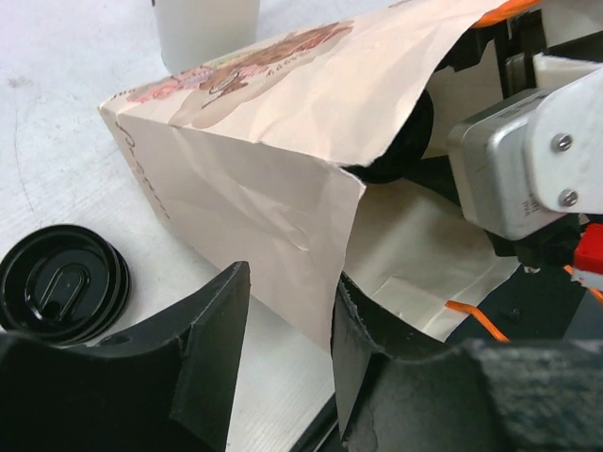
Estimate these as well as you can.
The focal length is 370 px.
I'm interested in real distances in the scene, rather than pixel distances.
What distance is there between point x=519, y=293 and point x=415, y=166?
24.2 cm
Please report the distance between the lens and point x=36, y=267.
28.5 cm
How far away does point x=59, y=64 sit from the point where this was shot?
39.3 cm
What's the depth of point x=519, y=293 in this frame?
40.8 cm
